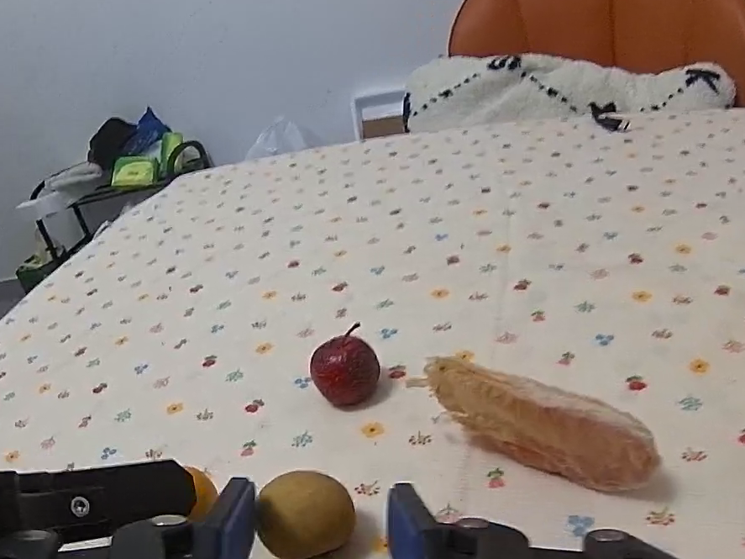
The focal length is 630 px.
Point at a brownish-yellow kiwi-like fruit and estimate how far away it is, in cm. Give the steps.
Location: (306, 511)
Endpoints: (289, 472), (317, 555)
Apparent size = √((317 − 289)² + (555 − 472)²) = 88 px
Actual size ≈ 2.3 cm
Distance = focal length × actual size ÷ apparent size = 630 × 2.3 ÷ 88 = 16.5 cm
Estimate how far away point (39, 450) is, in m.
0.26
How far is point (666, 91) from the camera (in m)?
0.65
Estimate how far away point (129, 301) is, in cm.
36.3
